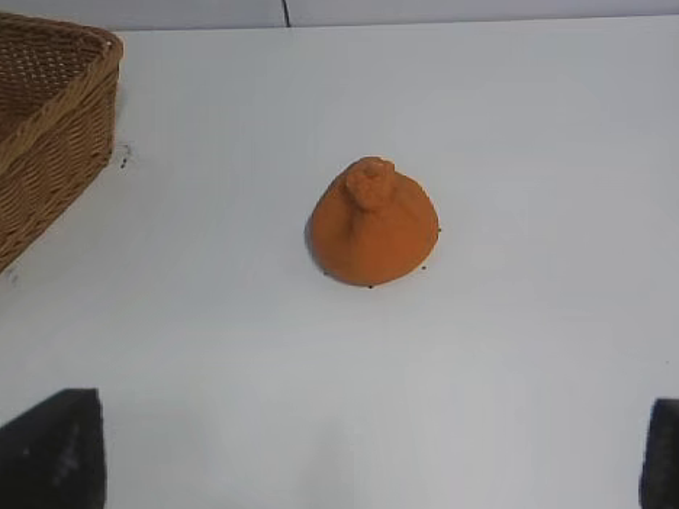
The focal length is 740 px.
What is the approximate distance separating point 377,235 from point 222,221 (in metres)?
0.129

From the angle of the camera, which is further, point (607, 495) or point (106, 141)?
point (106, 141)

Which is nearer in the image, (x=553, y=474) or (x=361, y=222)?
(x=553, y=474)

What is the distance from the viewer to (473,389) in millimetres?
417

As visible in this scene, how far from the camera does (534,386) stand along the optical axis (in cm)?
41.4

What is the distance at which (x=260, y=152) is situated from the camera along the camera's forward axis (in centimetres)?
58.6

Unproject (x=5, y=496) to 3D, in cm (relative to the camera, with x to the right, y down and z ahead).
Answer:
(-4.0, 2.9, 9.3)

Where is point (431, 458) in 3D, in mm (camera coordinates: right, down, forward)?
(48, 107, 389)

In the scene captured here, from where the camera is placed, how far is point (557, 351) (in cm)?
42.9

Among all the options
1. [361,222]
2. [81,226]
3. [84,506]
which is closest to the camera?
[84,506]

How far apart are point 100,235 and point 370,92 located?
251mm

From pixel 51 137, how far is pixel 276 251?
165 millimetres

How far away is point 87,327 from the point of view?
47.5 centimetres

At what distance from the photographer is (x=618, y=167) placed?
21.22 inches

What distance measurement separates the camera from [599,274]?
46.8 cm

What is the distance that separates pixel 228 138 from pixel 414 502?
1.114 feet

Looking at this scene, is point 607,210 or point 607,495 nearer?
point 607,495

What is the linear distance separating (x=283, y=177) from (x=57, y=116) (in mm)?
159

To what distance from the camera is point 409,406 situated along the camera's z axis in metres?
0.412

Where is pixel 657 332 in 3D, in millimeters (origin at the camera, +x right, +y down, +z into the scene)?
(188, 46, 432)

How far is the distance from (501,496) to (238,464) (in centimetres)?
13.7

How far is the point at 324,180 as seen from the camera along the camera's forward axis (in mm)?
556

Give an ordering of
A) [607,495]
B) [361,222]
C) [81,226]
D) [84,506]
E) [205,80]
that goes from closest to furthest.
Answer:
[84,506] < [607,495] < [361,222] < [81,226] < [205,80]
